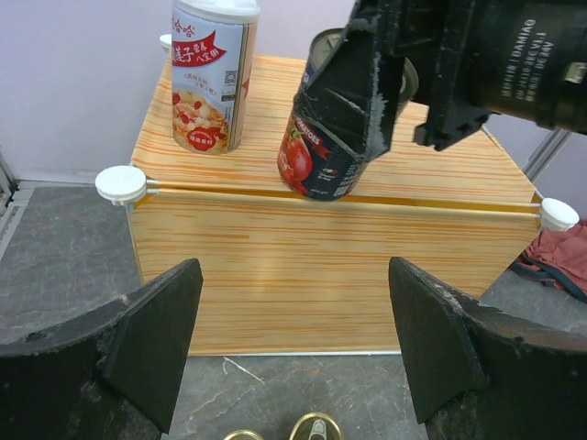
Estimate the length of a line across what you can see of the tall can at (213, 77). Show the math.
Actual size ≈ 6.2 cm
Edge pixels: (172, 77), (249, 77)
Apparent size = 249 − 172 = 77 px
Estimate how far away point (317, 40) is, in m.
0.223
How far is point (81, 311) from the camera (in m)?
0.528
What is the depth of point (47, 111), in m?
0.616
